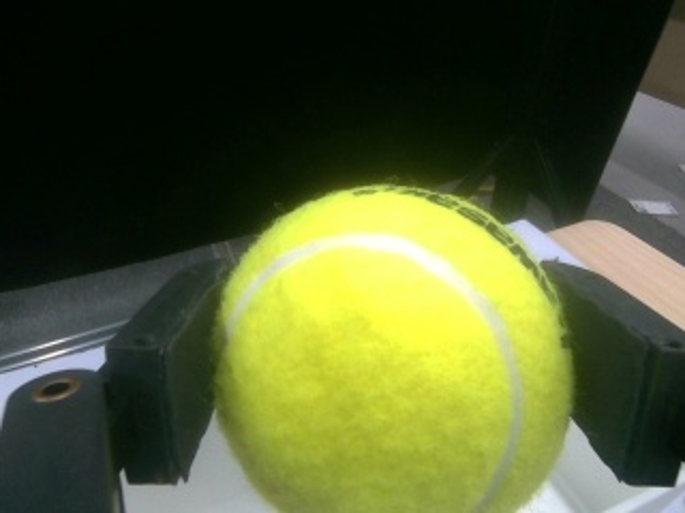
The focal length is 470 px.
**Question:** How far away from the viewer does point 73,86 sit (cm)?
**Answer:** about 84.9 cm

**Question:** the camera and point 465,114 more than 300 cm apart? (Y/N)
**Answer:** N

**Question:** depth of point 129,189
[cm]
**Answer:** about 102.7 cm

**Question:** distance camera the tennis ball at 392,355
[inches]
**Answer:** about 2.5 in

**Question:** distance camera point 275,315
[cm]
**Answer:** about 7.1 cm

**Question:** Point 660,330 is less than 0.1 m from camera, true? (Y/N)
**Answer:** Y

